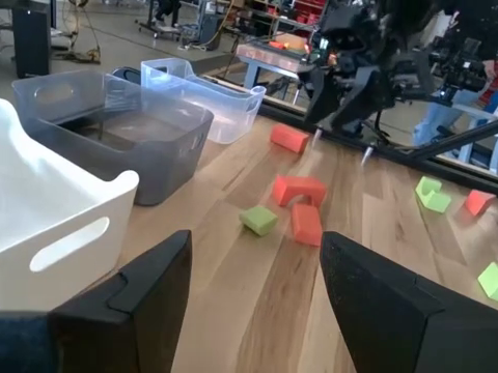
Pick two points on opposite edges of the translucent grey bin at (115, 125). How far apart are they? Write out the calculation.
True size ≈ 21.3 cm
Edge pixels: (16, 101), (196, 165)
Size in the image = sqrt((196 - 16)^2 + (165 - 101)^2) = 191 px
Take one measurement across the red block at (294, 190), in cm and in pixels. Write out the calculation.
True size ≈ 6.8 cm
Edge pixels: (272, 190), (325, 191)
Size in the image = sqrt((325 - 272)^2 + (191 - 190)^2) = 53 px
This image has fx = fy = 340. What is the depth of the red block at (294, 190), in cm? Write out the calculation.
Distance = focal length * true size / size in the image = 340 * 6.8 / 53 = 43.6 cm
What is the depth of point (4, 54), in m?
3.362
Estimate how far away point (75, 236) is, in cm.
23.0
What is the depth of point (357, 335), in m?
0.085
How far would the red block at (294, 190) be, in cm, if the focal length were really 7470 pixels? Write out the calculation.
Distance = focal length * true size / size in the image = 7470 * 6.8 / 53 = 958.4 cm
